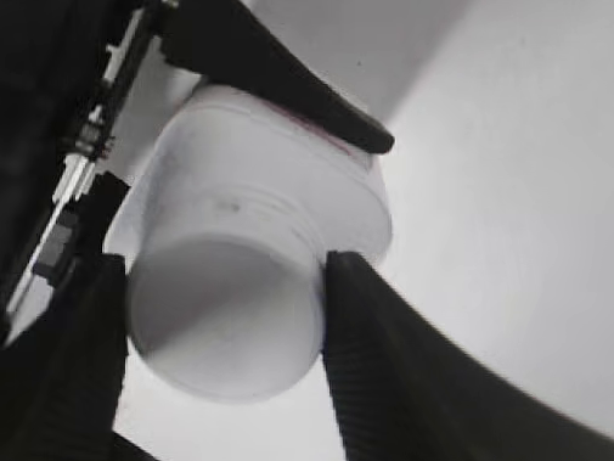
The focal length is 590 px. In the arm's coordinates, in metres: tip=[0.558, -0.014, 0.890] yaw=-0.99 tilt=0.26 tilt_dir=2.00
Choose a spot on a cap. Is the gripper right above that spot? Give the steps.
Cap: pixel (225, 309)
Going straight down, the gripper lands at: (228, 297)
Offset right in the image ≈ 0.002 m
Offset up in the image ≈ 0.005 m (measured in the arm's xy plane; from this camera angle, the point appears below the landing spot)
Image right, in the arm's axes = (cos(yaw), sin(yaw)) = (cos(-0.99), sin(-0.99)) = (0.549, -0.836)
Image up, in the arm's axes = (-sin(yaw), cos(yaw)) = (0.836, 0.549)
Move = offset right × image right + offset up × image up = 0.002 × (0.549, -0.836) + 0.005 × (0.836, 0.549) = (0.005, 0.001) m
Target = tip + move = (0.558, -0.014) + (0.005, 0.001) = (0.563, -0.013) m
Length of the move = √(0.005² + 0.001²) = 0.005 m
Lined up (within 0.02 m)? 0.005 < 0.02, so yes
